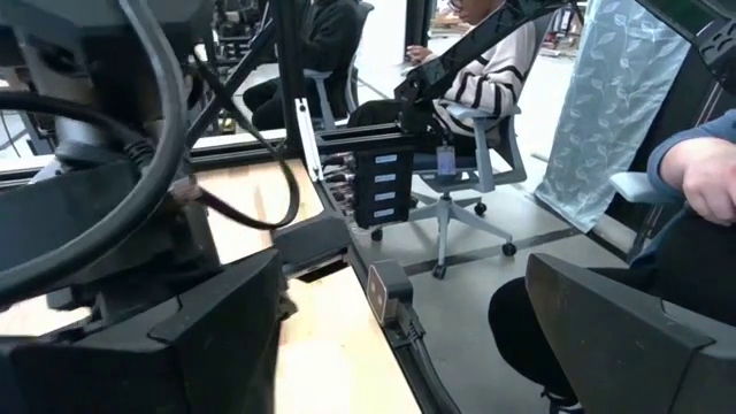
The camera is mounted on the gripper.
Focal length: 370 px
Determine whether the seated person at [495, 69] is located at a distance greater than 2 ft from the camera.
Yes.
Determine whether the spot at [424, 139] is located at a distance greater than 4.1 ft from the camera.
No.
Determine whether the spot at [559, 155] is located at a distance greater than 10 ft from the camera.
No.
Determine whether the spot at [580, 258] is located at a distance greater than 10 ft from the camera.
No.
